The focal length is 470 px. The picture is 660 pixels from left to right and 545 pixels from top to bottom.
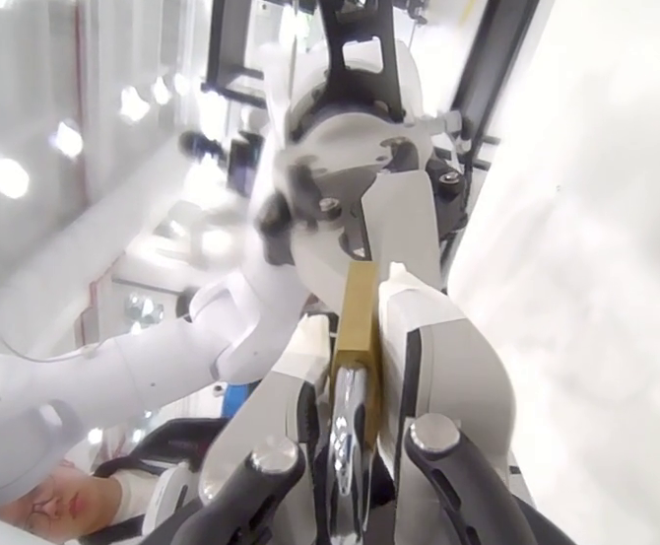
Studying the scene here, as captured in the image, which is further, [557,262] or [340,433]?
[557,262]

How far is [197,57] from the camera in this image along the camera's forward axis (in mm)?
5639

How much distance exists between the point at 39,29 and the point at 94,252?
6.174 ft

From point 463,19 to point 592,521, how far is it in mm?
3726

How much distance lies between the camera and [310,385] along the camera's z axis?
101 mm

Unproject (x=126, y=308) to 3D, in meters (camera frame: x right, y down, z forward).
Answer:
(-2.245, 0.412, 5.384)

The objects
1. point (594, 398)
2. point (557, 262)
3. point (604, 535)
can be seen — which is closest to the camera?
point (604, 535)

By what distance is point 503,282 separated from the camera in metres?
0.447

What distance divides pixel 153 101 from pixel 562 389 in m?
5.976

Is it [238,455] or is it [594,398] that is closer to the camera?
[238,455]

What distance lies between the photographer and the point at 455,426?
86 mm

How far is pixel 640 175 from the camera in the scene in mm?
287

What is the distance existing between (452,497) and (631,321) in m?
0.247

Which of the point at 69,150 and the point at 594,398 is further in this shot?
the point at 69,150

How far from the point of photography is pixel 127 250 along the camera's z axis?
528.6 centimetres

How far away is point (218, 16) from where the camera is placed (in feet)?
3.799

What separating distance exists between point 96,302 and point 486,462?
5.431 m

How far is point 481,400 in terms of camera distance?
95 millimetres

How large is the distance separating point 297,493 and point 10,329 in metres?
4.725

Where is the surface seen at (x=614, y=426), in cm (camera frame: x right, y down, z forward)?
(16.6, 8.9, 25.4)

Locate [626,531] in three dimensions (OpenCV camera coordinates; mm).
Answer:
(159, 138, 223)

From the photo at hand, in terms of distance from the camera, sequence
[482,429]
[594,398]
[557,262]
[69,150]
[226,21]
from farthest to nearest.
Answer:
1. [69,150]
2. [226,21]
3. [557,262]
4. [594,398]
5. [482,429]

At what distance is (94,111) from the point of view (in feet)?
15.914
